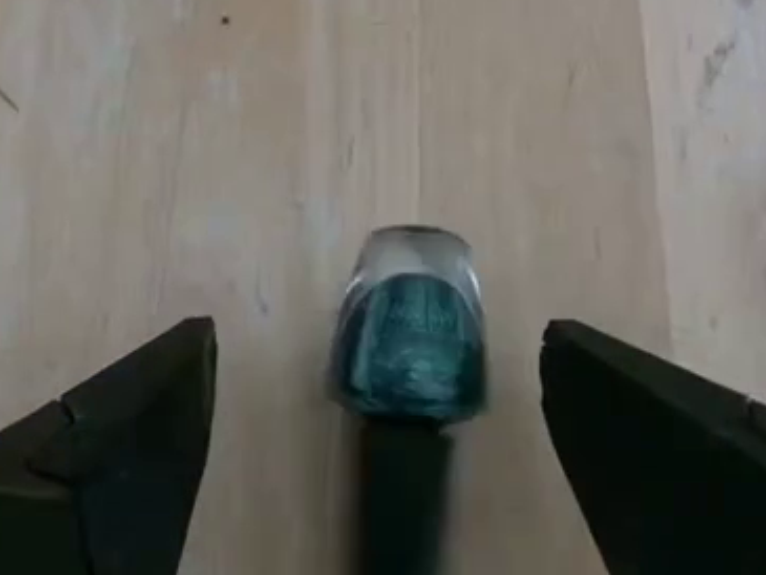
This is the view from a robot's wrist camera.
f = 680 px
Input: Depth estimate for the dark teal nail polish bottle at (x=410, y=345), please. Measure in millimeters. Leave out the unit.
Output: 101
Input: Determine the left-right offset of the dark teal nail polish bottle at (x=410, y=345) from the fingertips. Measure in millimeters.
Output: right 5
